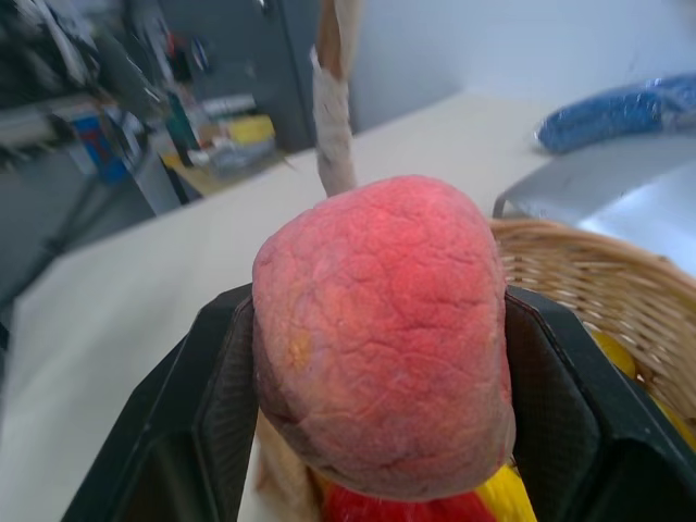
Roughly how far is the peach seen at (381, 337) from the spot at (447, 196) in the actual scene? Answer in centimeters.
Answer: It comes to 3.1 cm.
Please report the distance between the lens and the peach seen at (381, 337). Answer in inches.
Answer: It's 2.6 in away.
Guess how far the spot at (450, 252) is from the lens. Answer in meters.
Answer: Somewhere near 0.072 m.
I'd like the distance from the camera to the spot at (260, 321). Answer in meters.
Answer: About 0.079 m.
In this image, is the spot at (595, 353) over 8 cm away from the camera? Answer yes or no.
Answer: No.
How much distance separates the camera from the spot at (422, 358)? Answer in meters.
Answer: Its depth is about 0.066 m.
